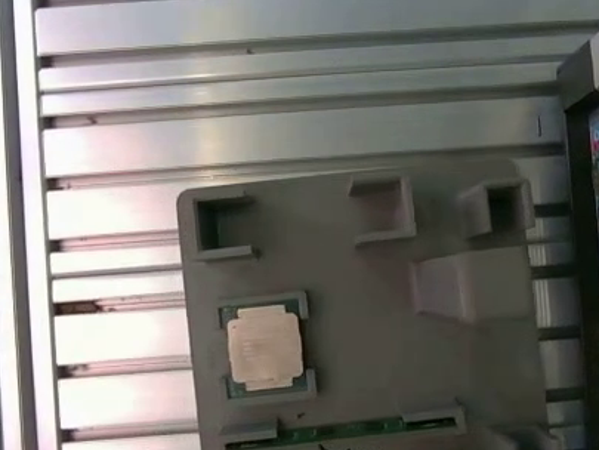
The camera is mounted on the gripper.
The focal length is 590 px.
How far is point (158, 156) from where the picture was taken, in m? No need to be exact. 0.38 metres.
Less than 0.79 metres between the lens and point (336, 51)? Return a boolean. True
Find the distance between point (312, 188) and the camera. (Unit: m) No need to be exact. 0.37 metres.
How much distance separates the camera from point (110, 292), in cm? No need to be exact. 37 centimetres.
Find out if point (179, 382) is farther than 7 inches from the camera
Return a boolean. True
